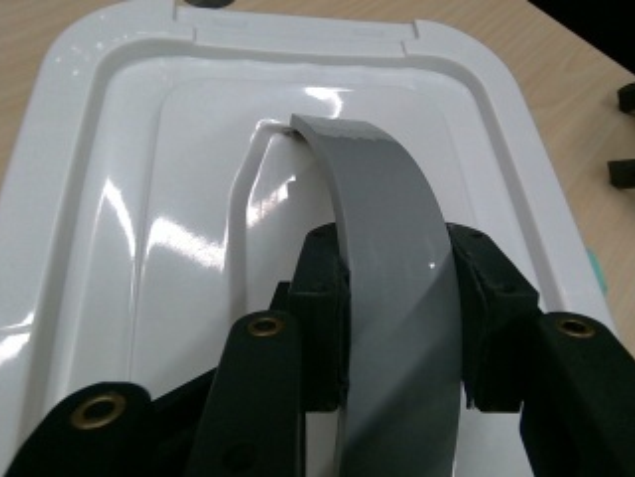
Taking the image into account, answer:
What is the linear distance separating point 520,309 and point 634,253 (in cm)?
29.6

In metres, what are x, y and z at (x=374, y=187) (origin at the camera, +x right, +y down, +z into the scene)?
(0.014, -0.012, 0.105)

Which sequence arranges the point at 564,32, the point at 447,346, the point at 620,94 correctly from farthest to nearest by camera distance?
the point at 564,32 > the point at 620,94 > the point at 447,346

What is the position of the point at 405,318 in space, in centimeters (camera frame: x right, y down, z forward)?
(1.8, 1.6, 8.6)

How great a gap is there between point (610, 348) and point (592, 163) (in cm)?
33.1

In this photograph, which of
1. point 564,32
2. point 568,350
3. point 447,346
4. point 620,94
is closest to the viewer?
point 568,350

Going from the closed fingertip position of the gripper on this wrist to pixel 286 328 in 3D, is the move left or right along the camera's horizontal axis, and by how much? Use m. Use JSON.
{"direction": "left", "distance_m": 0.025}

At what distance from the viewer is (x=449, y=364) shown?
0.278 ft

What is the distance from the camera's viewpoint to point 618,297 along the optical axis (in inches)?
11.01

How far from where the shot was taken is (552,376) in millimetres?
64

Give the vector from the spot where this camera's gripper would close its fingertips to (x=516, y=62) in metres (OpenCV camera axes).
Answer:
(0.161, -0.167, 0.263)

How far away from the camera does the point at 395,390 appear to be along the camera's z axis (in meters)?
0.082

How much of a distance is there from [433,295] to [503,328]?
0.051 feet

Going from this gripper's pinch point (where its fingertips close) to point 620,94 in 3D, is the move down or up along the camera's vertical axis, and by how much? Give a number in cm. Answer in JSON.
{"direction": "up", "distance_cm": 13.6}

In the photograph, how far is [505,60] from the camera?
1.226 feet

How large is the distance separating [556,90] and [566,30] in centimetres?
9.1

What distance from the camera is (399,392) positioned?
8.2cm

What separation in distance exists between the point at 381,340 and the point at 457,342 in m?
0.016

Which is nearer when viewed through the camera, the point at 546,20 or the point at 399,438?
the point at 399,438

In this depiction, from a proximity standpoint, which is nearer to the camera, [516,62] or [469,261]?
[469,261]

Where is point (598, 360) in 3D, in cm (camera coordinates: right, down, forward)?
(4.2, 1.9, 6.1)

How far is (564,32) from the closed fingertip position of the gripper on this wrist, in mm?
424

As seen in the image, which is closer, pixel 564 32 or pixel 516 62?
pixel 516 62

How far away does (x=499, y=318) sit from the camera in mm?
77

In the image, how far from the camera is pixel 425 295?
0.287 feet

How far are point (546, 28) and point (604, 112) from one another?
0.106 meters

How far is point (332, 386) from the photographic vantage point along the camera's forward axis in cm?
8.1
